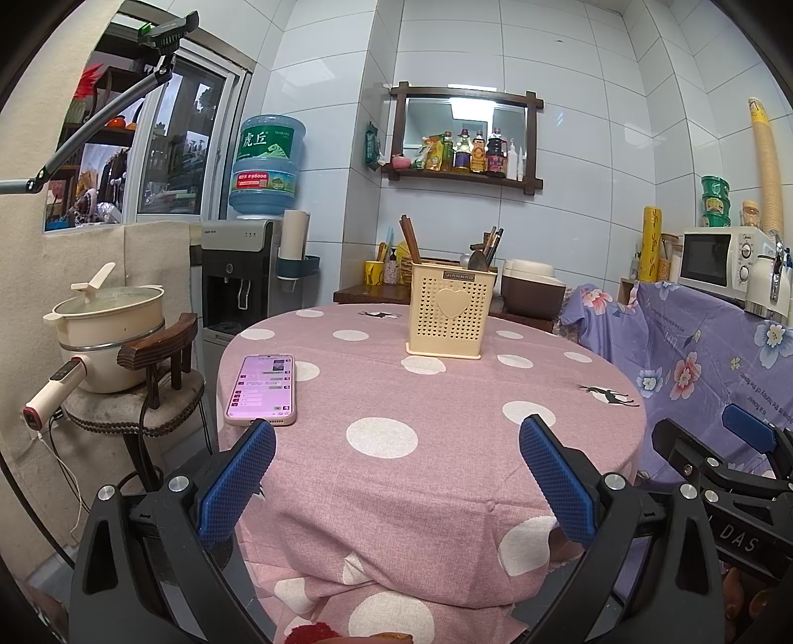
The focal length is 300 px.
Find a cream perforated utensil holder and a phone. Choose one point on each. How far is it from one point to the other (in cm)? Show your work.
Cream perforated utensil holder: at (450, 298), depth ≈ 49.4 cm
Phone: at (262, 392), depth ≈ 31.6 cm
Gap across the image ≈ 27.0 cm
Depth gap = 49.4 - 31.6 = 17.8 cm
Total distance = √(gap across the image² + depth gap²) = √(27.0² + 17.8²) = 32.3 cm
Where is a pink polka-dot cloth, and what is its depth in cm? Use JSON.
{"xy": [403, 512], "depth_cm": 20.1}
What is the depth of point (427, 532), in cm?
19.2
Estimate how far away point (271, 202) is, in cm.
95.1
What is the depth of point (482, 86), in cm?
113.6
